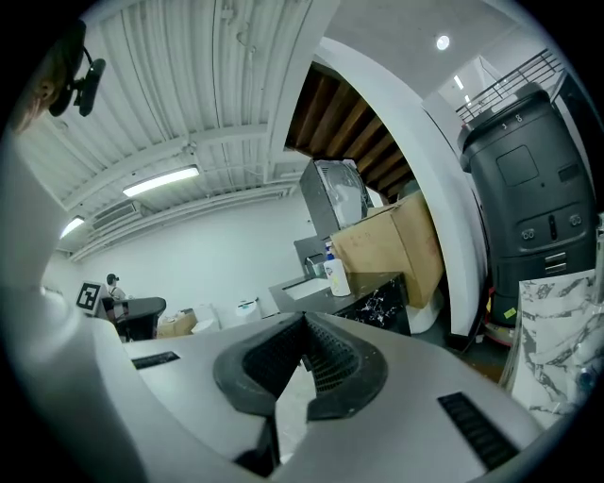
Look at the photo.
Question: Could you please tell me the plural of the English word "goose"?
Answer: Geese.

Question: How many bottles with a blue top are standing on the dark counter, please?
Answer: One.

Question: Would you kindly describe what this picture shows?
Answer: A fisheye view past a dark gripper shows a white-walled room with a sink counter, a bottle, a cardboard box, a large black case and a ribbed white ceiling.

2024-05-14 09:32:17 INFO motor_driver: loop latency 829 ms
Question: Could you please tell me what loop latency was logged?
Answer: The logged loop latency was 829 ms.

Question: Are the camera and the spot at x=376, y=163 less than 4 m apart? Format: JSON
Answer: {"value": true}

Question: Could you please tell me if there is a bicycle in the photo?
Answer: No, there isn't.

Question: From where the camera is, is the pump bottle seen at x=335, y=274 the more distant one compared to the spot at x=179, y=256? Format: JSON
Answer: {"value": false}

